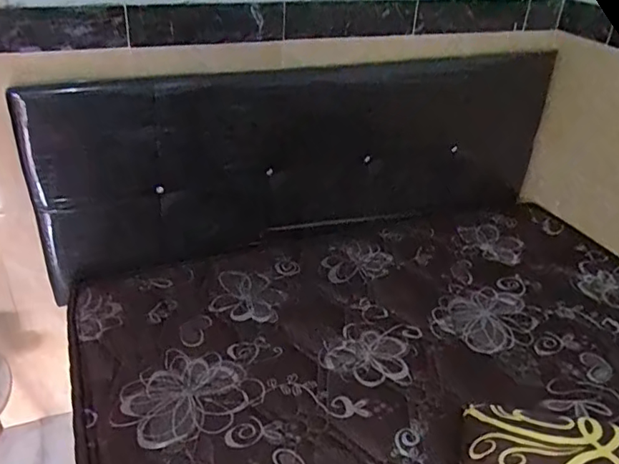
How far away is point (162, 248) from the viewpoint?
149.9cm

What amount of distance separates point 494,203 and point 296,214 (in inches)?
25.44

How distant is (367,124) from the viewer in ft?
4.996

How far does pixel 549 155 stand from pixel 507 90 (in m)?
0.249

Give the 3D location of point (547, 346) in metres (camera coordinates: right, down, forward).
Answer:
(0.548, 0.264, 1.272)

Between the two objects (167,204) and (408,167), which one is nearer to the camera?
(167,204)

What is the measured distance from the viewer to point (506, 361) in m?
1.227

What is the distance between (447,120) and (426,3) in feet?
1.130

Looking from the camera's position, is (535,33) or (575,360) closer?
(575,360)

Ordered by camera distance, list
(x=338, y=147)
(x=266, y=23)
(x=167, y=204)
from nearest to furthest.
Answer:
1. (x=266, y=23)
2. (x=167, y=204)
3. (x=338, y=147)

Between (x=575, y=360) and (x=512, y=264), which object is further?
(x=512, y=264)

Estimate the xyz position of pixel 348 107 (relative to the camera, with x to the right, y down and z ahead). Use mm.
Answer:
(104, -333, 1458)

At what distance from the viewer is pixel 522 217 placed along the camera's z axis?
1719 mm

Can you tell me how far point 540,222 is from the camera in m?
1.694

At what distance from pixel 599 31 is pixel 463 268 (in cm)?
71.0

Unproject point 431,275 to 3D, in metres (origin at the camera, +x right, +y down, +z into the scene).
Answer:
(0.319, 0.114, 1.440)

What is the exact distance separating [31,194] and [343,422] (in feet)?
2.704

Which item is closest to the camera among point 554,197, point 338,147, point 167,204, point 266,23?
point 266,23

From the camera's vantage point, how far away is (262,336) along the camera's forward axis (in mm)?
1255

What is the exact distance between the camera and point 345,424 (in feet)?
3.549

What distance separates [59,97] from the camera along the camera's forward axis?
3.419 ft

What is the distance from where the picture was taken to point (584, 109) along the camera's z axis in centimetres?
154.6

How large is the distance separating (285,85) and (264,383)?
26.90 inches
